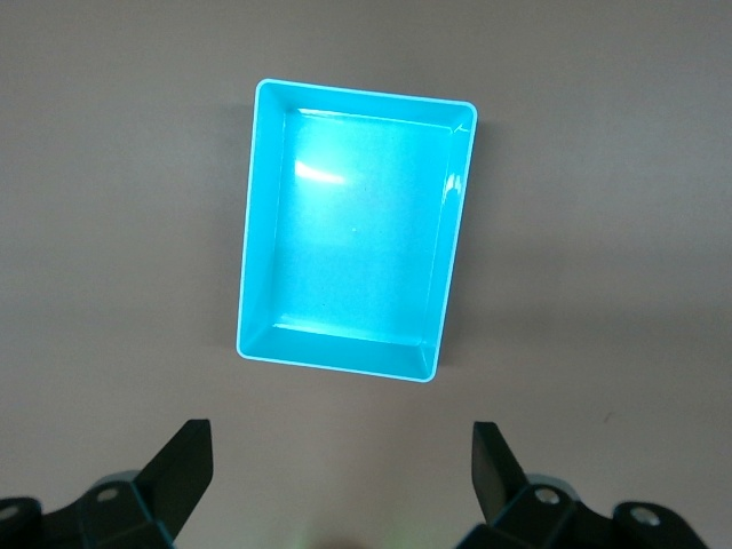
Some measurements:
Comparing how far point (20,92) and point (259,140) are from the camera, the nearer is point (259,140).
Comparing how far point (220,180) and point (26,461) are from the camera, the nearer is point (220,180).
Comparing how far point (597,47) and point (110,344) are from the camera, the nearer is point (597,47).
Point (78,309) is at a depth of 63.6 cm.
